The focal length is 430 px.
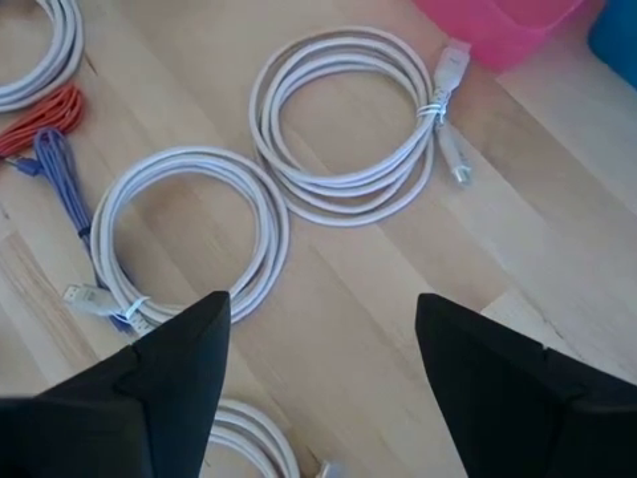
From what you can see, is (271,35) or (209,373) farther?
(271,35)

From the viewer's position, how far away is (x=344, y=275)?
0.325 metres

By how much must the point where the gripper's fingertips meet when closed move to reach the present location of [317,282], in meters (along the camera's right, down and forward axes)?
(-0.004, 0.015, 0.215)

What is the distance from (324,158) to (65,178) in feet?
0.691

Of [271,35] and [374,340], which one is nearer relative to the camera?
[374,340]

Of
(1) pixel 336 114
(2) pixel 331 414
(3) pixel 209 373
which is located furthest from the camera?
(1) pixel 336 114

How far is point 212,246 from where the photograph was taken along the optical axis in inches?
13.20

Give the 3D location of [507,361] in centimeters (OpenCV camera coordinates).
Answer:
(3.1, 2.0, 7.3)

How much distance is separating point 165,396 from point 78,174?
35.3 cm

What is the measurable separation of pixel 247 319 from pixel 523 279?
7.94 inches

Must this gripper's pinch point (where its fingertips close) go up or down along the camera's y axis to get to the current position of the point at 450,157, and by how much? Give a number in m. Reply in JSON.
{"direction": "up", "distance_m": 0.077}

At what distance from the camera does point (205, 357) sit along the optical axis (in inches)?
3.16

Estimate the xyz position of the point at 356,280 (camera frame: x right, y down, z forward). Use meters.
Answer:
(0.027, 0.031, 0.323)

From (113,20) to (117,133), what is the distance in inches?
4.27

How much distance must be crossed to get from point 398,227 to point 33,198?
308 millimetres

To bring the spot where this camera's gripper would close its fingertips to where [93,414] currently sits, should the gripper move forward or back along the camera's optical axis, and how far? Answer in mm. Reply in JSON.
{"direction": "back", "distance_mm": 64}

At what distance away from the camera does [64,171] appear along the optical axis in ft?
1.102

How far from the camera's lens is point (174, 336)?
7.6 cm

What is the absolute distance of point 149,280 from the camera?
335 millimetres

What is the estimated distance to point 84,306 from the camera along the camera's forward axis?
1.014 feet

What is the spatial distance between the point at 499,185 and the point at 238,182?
0.194m

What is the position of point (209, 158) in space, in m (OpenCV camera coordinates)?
(-0.082, -0.060, 0.317)

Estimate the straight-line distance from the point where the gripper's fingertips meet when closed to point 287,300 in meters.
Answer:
0.219

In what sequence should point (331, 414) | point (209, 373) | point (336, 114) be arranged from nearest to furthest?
point (209, 373) → point (331, 414) → point (336, 114)

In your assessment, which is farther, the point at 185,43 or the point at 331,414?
the point at 185,43

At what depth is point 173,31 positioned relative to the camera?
1.199 ft

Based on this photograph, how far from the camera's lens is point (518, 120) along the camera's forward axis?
33.1 centimetres
